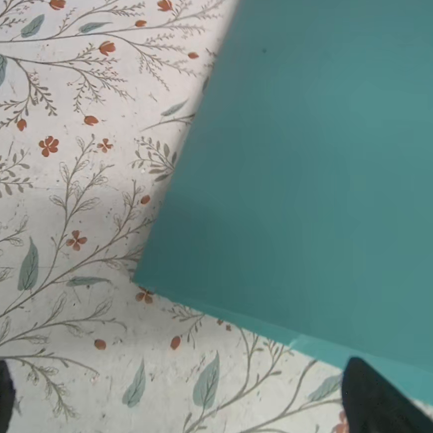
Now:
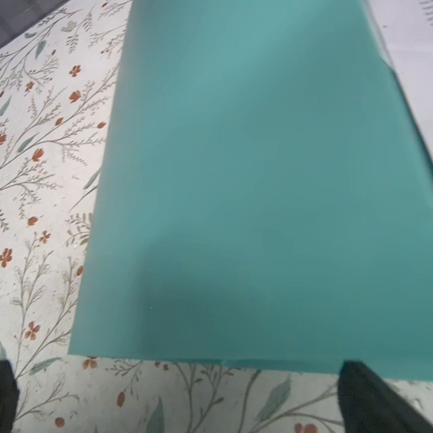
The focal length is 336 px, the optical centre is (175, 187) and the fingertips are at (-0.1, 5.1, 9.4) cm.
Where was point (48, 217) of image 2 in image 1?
[113, 126]
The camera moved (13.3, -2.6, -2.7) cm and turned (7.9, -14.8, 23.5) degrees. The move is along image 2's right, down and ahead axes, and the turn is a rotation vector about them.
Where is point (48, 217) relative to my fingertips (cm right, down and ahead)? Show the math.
In image 1: (113, 126)
Lens distortion: small
With the camera's turn undone = (113, 126) rotated by (-7.9, 14.8, -23.5) degrees = (189, 184)
Shift in x = 189 - 48 = 141 px
Pixels from centre = 189 - 175 = 14 px
Depth = (focal length * move right - pixels from centre * move ahead) / shift = (336 * 13.3 - 14 * (-2.7)) / 141 = (4468.8 - (-37.8)) / 141 = 4506.6 / 141 = 32.0 cm
Right of the camera: about -12.1 cm
Down from the camera: about 2.7 cm
Offset = (right, down, depth) - fingertips = (-12.1, 2.7, 32.0) - (-0.1, 5.1, 9.4) = (-12.0, -2.4, 22.6) cm
Would closing now pinch that exact spot? no
